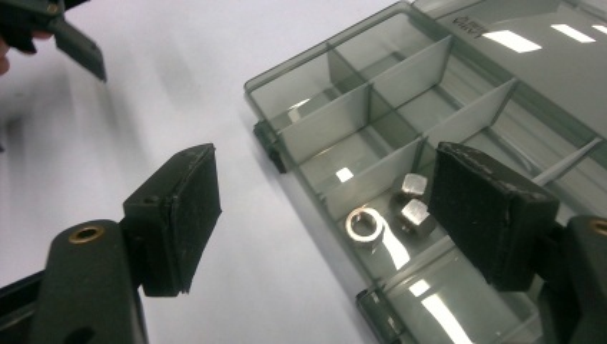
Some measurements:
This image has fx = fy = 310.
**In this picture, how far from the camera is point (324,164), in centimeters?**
about 21.1 cm

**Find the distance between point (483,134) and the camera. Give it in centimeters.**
about 20.2 cm

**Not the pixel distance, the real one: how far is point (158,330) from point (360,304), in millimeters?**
about 118 mm

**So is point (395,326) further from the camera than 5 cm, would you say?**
yes

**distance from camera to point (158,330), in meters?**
about 0.178 m

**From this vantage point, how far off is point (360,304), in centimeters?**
about 14.5 cm

